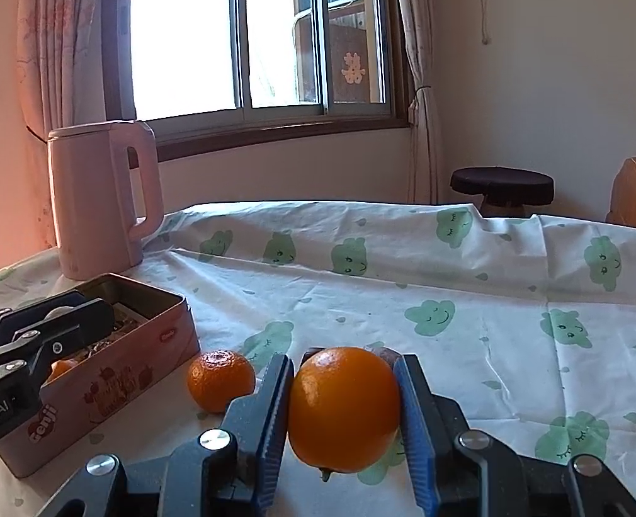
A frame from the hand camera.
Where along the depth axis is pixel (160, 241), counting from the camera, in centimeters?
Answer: Approximately 56.2 centimeters.
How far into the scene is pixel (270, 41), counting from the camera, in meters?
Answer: Approximately 1.599 meters.
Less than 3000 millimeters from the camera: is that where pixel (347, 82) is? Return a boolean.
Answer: True
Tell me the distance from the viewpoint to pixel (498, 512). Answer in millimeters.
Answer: Approximately 51 millimeters.
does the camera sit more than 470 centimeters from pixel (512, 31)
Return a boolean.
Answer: False
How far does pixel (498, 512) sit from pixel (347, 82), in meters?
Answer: Approximately 2.260 meters.
